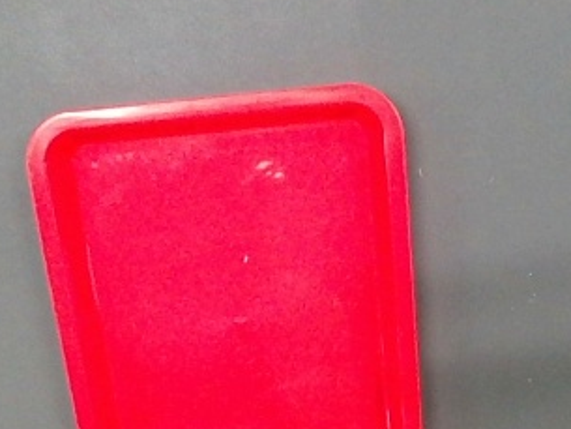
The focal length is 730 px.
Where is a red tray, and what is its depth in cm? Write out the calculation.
Pixel: (227, 244)
Edges: (60, 328), (412, 294)
Apparent size = √((412 - 60)² + (328 - 294)²) = 354 px
Real size ≈ 26.3 cm
Depth = focal length × real size / apparent size = 730 × 26.3 / 354 = 54.2 cm
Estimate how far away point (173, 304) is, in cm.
55.6
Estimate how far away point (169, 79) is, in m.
0.52
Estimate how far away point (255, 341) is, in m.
0.56
